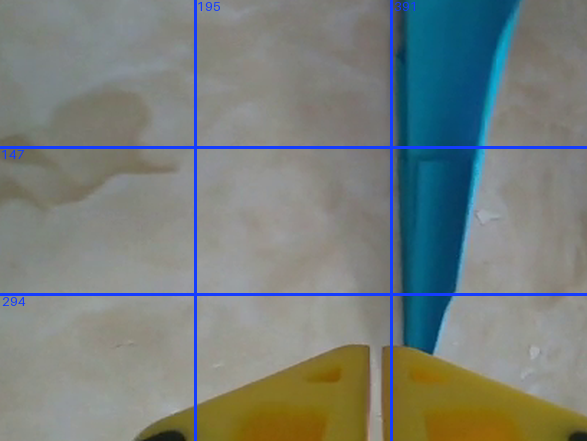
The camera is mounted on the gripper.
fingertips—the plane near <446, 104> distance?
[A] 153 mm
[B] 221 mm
[A] 153 mm
